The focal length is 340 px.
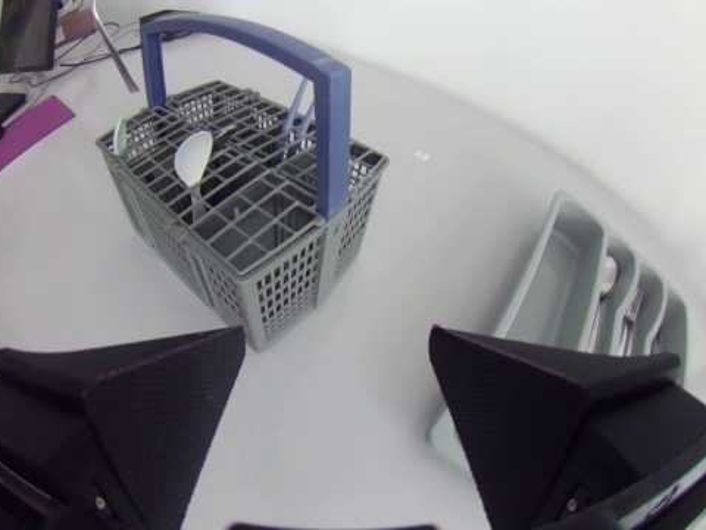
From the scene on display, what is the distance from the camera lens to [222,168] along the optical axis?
0.681 ft

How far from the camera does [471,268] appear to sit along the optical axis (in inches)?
13.74

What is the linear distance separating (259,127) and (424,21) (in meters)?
0.533

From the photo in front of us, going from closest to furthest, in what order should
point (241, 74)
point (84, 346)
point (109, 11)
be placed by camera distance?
point (84, 346) < point (241, 74) < point (109, 11)

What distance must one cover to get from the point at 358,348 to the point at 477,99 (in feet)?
1.920

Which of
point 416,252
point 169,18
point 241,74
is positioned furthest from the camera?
point 241,74

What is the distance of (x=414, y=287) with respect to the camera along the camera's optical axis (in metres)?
0.324

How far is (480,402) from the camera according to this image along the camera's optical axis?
0.076 meters

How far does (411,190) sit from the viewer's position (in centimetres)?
41.1

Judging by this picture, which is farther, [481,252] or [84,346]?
[481,252]

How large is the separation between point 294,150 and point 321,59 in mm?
110

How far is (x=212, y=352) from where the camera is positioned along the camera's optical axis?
0.259 feet

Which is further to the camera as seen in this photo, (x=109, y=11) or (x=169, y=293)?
(x=109, y=11)

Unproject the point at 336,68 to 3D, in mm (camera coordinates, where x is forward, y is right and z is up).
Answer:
(133, -7, 89)

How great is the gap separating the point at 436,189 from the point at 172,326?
347mm

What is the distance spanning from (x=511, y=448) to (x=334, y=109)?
0.485 ft

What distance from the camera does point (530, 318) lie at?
12.56 inches

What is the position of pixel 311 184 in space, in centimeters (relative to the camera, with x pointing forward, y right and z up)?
(21.5, -2.8, 5.3)

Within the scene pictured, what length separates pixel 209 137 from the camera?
17.8 centimetres

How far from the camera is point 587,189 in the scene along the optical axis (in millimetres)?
511

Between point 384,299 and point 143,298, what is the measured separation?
0.229m

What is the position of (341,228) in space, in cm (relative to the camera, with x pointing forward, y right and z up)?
(22.4, -0.7, 2.4)

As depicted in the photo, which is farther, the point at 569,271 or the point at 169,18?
the point at 569,271
